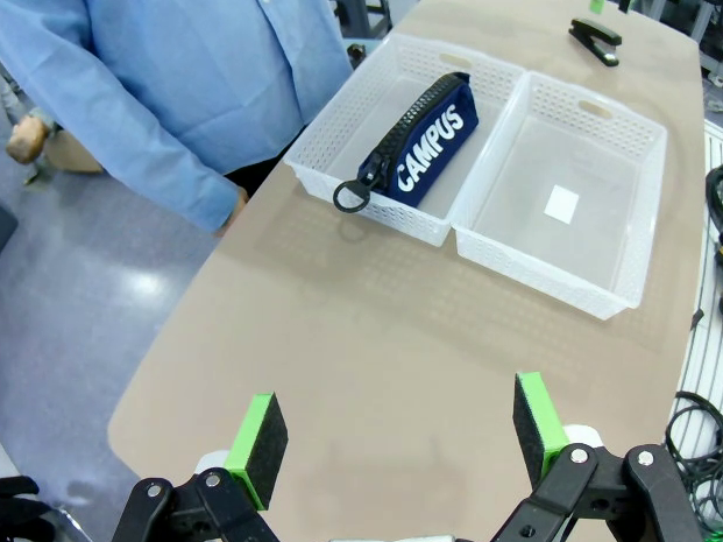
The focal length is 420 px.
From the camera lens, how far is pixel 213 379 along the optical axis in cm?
46.2

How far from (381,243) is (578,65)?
494 millimetres

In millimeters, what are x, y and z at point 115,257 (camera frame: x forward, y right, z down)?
(1731, -1137, -67)

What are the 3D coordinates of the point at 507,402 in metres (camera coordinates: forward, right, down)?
(0.410, 0.152, 0.138)

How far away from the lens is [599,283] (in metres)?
0.45

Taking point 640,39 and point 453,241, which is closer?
point 453,241

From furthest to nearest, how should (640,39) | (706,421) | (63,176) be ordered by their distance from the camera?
(63,176)
(640,39)
(706,421)

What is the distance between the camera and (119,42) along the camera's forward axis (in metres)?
0.42

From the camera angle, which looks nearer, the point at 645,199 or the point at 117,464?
the point at 645,199

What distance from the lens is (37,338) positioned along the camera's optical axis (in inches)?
63.32

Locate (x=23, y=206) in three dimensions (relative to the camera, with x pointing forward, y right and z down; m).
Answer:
(2.035, -2.126, -0.409)

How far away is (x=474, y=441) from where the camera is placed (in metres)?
0.40

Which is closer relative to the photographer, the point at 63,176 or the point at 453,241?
the point at 453,241

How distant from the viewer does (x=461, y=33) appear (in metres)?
0.68

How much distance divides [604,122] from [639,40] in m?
0.38

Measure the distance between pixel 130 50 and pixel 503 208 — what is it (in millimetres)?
521

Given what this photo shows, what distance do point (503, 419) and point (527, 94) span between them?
43.4cm

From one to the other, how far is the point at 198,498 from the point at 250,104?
579mm

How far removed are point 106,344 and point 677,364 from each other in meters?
1.86

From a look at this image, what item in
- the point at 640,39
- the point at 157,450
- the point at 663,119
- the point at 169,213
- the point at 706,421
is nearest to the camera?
the point at 157,450

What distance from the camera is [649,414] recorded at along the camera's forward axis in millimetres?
376

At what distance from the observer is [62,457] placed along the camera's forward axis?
1354 millimetres

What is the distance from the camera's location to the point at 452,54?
0.55 metres
